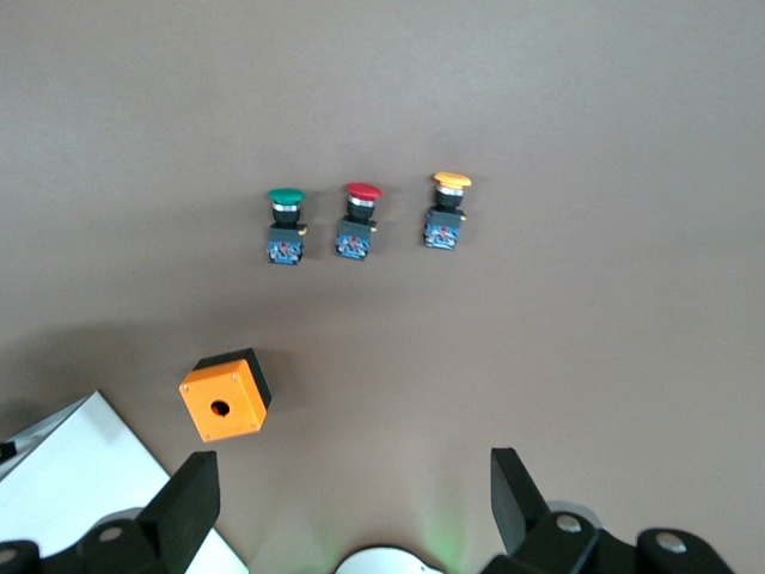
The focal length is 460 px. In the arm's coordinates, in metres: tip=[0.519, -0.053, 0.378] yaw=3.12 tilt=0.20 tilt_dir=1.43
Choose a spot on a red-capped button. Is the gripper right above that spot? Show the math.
Red-capped button: pixel (365, 191)
Where the gripper would land: (380, 237)
Offset right in the image ≈ -0.014 m
Offset up in the image ≈ 0.054 m
Image right, in the arm's axes = (cos(yaw), sin(yaw)) = (cos(3.12), sin(3.12)) = (-1.000, 0.022)
Image up, in the arm's axes = (-sin(yaw), cos(yaw)) = (-0.022, -1.000)
Move = offset right × image right + offset up × image up = -0.014 × (-1.000, 0.022) + 0.054 × (-0.022, -1.000) = (0.013, -0.054) m
New position = tip + move = (0.519, -0.053) + (0.013, -0.054) = (0.532, -0.107) m
Length of the move = √(0.013² + (-0.054)²) = 0.056 m
Lined up (within 0.02 m)? 0.056 ≥ 0.02, so no
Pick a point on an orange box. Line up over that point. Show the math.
Orange box: pixel (227, 395)
Where the gripper would land: (380, 237)
Offset right in the image ≈ -0.170 m
Offset up in the image ≈ -0.166 m
Image right, in the arm's axes = (cos(yaw), sin(yaw)) = (cos(3.12), sin(3.12)) = (-1.000, 0.022)
Image up, in the arm's axes = (-sin(yaw), cos(yaw)) = (-0.022, -1.000)
Move = offset right × image right + offset up × image up = -0.170 × (-1.000, 0.022) + (-0.166) × (-0.022, -1.000) = (0.174, 0.162) m
New position = tip + move = (0.519, -0.053) + (0.174, 0.162) = (0.693, 0.109) m
Length of the move = √(0.174² + 0.162²) = 0.238 m
Already lined up (within 0.02 m)? 0.238 ≥ 0.02, so no
